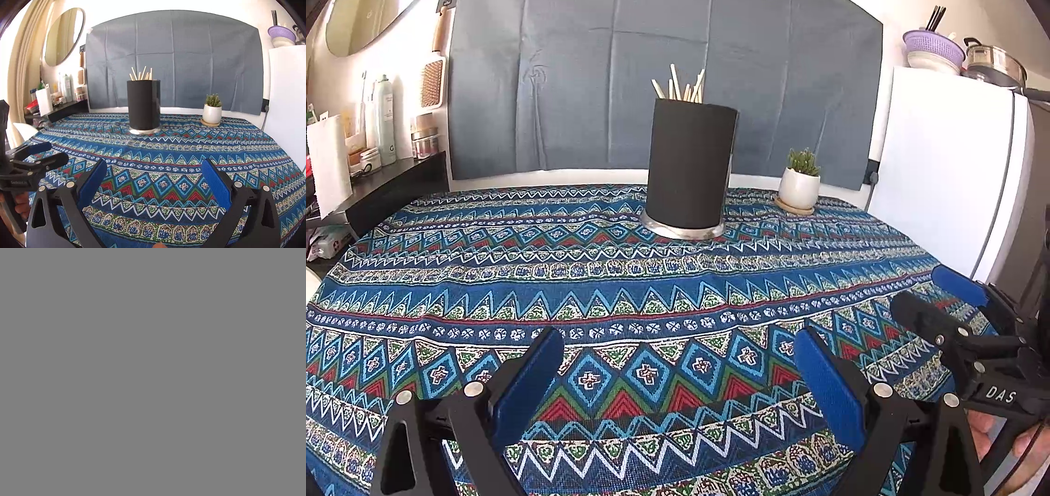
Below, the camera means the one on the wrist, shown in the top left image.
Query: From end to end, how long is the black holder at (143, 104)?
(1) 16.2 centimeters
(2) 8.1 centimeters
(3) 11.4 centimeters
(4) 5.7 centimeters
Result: (1)
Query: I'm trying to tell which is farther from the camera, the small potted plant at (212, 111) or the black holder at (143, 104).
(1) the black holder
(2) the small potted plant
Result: (2)
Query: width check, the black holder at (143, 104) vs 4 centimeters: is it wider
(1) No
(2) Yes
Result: (2)
